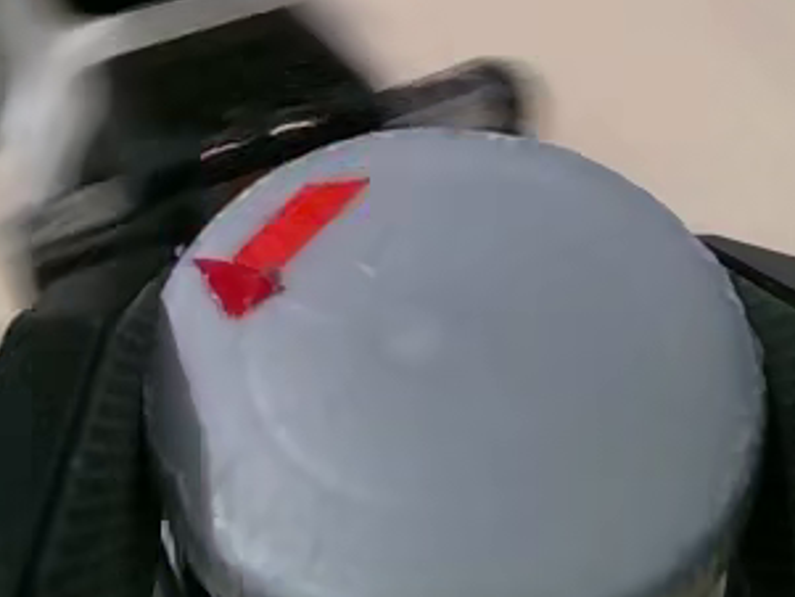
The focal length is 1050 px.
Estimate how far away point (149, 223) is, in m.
0.132
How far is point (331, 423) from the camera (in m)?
0.073
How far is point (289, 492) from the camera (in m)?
0.070
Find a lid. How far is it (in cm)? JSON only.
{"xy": [452, 397], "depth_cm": 7.4}
